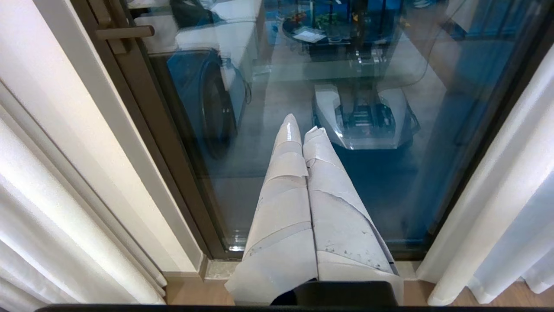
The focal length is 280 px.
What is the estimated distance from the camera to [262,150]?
824 millimetres

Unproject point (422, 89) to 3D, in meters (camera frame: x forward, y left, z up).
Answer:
(0.653, -0.336, 0.170)

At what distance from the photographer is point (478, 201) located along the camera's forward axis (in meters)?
0.741

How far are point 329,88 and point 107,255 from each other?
796 millimetres

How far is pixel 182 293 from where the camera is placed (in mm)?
1211

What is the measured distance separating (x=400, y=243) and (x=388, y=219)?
170mm

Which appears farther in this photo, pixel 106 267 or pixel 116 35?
pixel 106 267

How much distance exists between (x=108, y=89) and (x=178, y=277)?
2.987 feet

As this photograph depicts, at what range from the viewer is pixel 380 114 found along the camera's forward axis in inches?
27.92

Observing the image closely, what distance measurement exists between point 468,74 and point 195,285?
1.245 metres

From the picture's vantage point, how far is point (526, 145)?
57.4 centimetres

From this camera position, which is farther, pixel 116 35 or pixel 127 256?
pixel 127 256

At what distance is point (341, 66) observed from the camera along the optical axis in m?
0.632

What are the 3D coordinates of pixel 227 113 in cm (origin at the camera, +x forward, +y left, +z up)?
(74.4, 13.8, 13.0)

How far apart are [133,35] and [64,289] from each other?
0.770 m

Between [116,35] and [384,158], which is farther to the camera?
[384,158]

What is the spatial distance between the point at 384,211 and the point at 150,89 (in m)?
0.844

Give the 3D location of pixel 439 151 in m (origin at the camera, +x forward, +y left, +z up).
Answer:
(0.781, -0.449, 0.030)

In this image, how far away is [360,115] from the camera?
72.0cm

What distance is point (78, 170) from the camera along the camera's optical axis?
2.458 feet

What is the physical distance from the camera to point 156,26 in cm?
58.7
